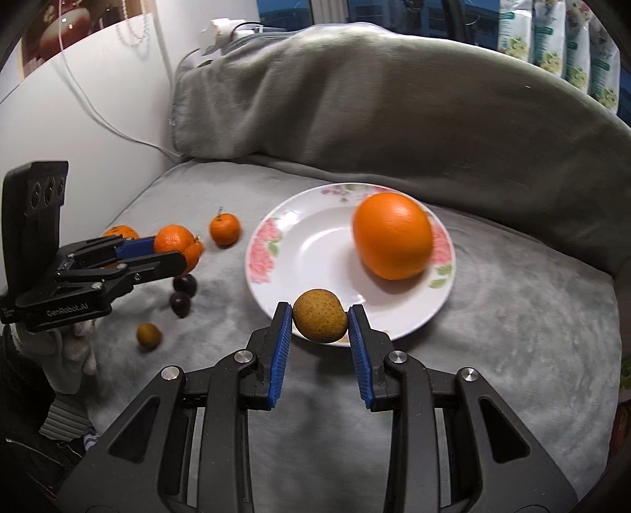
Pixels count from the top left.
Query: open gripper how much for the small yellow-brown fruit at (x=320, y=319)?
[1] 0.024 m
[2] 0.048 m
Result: 1
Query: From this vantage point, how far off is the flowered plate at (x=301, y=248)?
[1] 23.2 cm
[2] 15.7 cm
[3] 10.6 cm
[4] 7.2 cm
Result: 1
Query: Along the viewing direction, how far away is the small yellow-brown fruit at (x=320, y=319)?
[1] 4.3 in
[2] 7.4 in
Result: 1
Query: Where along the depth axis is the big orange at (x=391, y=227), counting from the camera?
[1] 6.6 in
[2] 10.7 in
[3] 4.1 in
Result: 1
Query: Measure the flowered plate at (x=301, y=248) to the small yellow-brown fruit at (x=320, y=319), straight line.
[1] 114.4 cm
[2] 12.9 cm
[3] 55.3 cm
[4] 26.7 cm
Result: 2
